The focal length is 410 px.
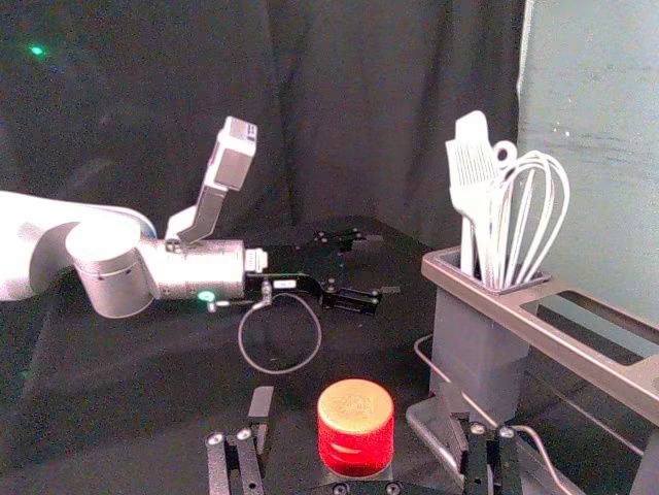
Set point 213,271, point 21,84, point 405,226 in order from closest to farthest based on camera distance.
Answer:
1. point 213,271
2. point 21,84
3. point 405,226

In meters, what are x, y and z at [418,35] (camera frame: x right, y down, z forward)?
(0.171, -0.405, 0.768)

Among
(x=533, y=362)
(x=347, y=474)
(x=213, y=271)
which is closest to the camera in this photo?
(x=347, y=474)

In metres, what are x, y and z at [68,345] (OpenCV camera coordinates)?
(-0.317, 0.119, 0.489)

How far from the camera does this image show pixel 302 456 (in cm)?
33.1

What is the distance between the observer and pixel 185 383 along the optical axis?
41.9 cm

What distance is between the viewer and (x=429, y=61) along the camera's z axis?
0.791 meters

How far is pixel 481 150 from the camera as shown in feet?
0.879

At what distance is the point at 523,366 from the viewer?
28.8 cm

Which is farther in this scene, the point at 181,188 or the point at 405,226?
the point at 405,226

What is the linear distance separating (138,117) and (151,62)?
3.60 inches

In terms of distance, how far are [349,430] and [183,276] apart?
0.268m

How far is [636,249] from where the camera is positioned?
68.9cm

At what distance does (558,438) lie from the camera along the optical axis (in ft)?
1.105

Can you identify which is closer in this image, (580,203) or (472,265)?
(472,265)

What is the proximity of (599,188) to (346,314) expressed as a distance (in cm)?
53.8

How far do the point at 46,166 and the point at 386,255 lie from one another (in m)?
0.594

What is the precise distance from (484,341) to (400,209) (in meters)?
0.668

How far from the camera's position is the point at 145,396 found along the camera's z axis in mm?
405

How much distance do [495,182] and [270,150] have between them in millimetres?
575

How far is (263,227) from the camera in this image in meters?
0.832

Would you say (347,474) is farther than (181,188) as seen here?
No

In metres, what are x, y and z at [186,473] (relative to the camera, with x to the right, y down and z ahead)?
(-0.114, 0.181, 0.324)
